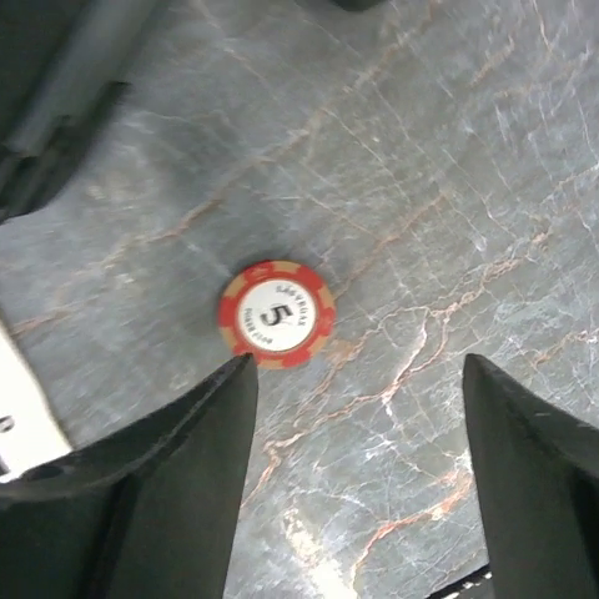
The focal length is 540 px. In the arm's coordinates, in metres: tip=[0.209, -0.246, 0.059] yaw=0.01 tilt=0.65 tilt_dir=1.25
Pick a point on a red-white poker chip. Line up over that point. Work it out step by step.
Red-white poker chip: pixel (275, 306)
Where the gripper would land: (328, 319)
Offset right in the image ≈ -0.018 m
Offset up in the image ≈ 0.006 m
Image right, in the arm's axes = (cos(yaw), sin(yaw)) = (cos(0.01), sin(0.01)) = (1.000, 0.010)
Image up, in the arm's axes = (-sin(yaw), cos(yaw)) = (-0.010, 1.000)
Move = offset right * image right + offset up * image up = -0.018 * (1.000, 0.010) + 0.006 * (-0.010, 1.000) = (-0.018, 0.006) m
New position = tip + move = (0.209, -0.246) + (-0.018, 0.006) = (0.191, -0.240) m
Length of the move = sqrt((-0.018)^2 + 0.006^2) = 0.019 m
Lined up before moving (within 0.02 m)? 0.019 < 0.02, so yes
